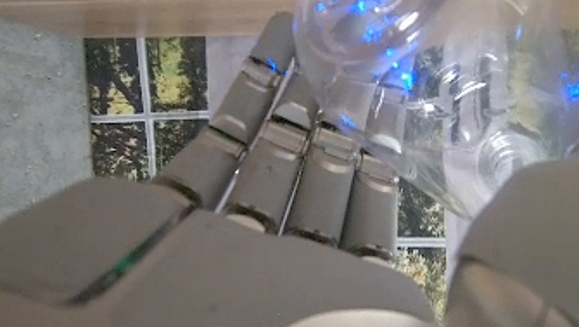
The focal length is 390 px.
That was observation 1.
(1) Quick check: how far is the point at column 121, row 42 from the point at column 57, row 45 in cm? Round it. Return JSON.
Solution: {"answer_cm": 9}
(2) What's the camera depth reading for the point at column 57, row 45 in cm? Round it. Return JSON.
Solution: {"answer_cm": 73}
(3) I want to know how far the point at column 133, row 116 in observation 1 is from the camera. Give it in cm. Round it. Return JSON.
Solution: {"answer_cm": 75}
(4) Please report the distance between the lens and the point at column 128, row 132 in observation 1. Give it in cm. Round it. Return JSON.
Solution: {"answer_cm": 75}
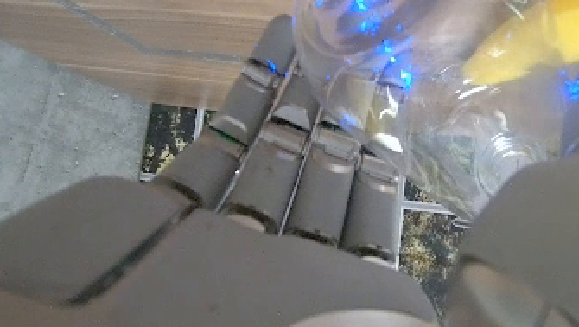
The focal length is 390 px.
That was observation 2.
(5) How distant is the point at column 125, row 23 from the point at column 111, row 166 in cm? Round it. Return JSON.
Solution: {"answer_cm": 39}
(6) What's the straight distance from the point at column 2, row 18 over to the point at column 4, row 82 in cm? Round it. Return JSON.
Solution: {"answer_cm": 13}
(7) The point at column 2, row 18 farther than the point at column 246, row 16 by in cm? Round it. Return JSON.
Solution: {"answer_cm": 17}
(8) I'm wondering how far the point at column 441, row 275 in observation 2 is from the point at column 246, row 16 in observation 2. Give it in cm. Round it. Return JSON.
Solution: {"answer_cm": 43}
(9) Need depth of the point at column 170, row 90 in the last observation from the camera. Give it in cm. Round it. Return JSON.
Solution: {"answer_cm": 68}
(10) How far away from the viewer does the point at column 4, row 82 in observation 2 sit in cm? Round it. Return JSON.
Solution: {"answer_cm": 61}
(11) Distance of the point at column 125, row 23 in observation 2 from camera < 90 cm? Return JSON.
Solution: {"answer": true}
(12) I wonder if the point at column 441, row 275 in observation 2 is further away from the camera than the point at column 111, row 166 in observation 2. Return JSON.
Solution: {"answer": false}
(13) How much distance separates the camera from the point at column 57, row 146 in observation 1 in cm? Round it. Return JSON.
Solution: {"answer_cm": 73}
